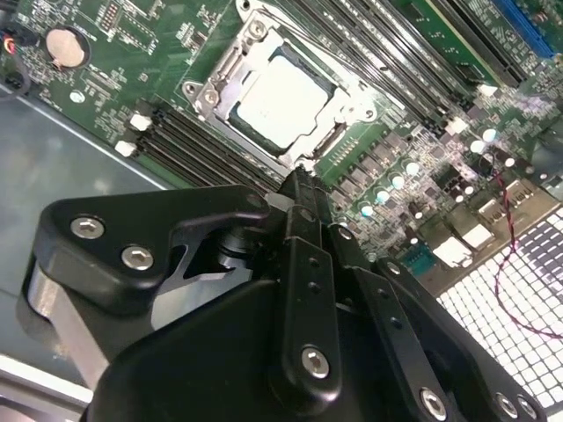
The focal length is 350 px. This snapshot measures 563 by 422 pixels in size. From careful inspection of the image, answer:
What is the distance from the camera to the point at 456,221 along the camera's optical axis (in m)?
0.238

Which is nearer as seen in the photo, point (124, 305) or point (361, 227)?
point (124, 305)

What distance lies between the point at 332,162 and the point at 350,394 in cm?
17.8

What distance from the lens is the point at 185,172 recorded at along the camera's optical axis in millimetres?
233

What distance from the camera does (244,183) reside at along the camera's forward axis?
0.776ft

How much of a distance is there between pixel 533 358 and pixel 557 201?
9.5 centimetres

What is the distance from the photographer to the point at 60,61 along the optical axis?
0.639 feet

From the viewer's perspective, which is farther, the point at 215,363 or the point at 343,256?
the point at 343,256

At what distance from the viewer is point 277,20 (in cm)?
18.6

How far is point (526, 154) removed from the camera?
22.6 cm

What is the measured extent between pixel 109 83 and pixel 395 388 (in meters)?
0.216

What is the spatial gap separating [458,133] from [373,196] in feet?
0.220

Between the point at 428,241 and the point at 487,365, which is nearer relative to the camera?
the point at 487,365

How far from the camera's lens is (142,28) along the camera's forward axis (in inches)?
7.52

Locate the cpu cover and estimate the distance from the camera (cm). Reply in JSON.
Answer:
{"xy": [224, 65], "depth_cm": 19.5}

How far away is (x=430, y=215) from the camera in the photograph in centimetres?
25.1

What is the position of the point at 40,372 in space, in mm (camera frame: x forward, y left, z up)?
(255, 177, -121)

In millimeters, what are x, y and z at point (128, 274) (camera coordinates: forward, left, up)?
(66, 28, -12)
